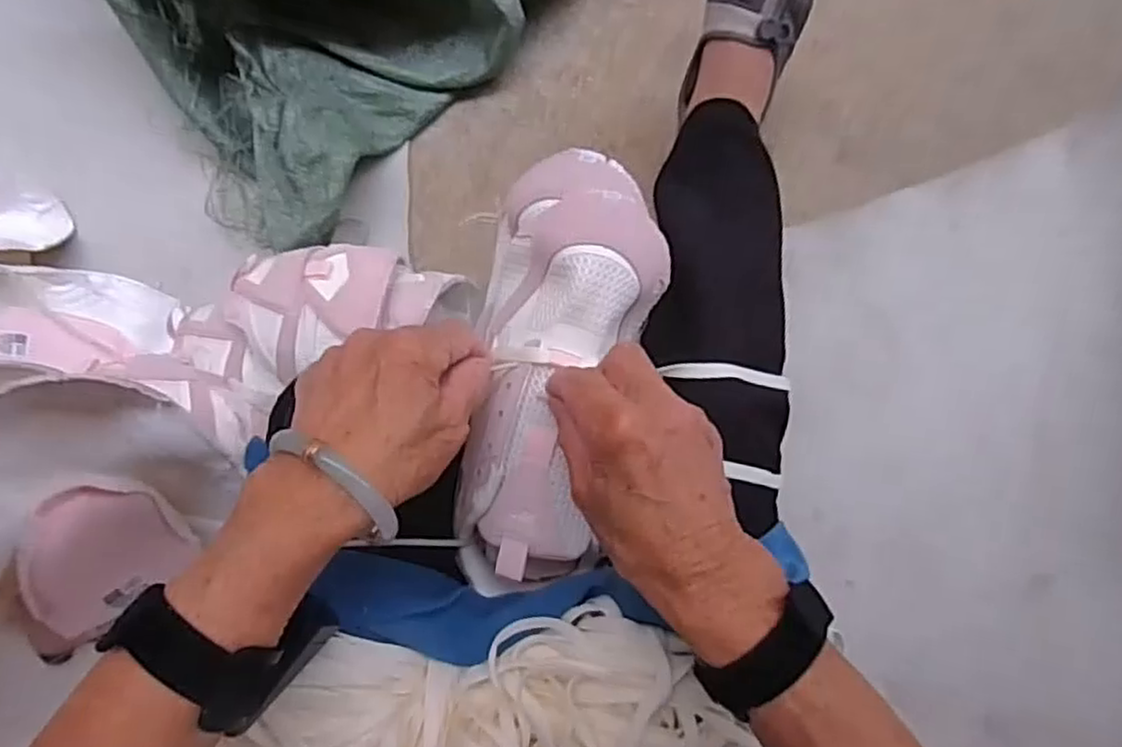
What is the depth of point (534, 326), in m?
0.372
